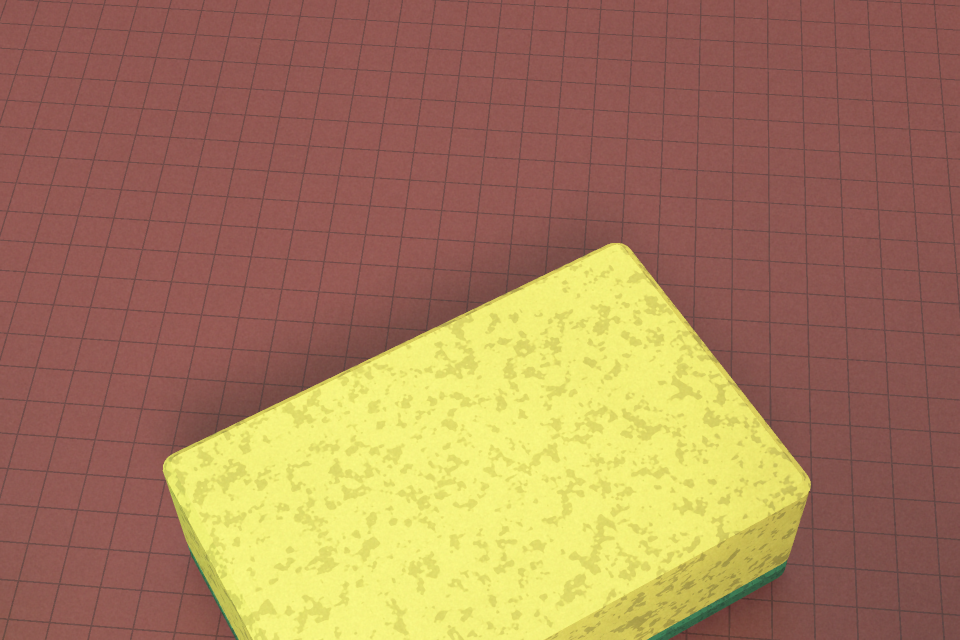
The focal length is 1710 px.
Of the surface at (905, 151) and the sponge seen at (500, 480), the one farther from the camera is the surface at (905, 151).
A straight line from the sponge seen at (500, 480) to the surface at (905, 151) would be 0.162 m long.
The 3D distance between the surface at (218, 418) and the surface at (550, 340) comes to 0.086 m.
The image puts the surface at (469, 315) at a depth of 0.362 m.
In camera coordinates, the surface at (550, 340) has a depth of 0.358 m.
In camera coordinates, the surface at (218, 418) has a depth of 0.395 m.
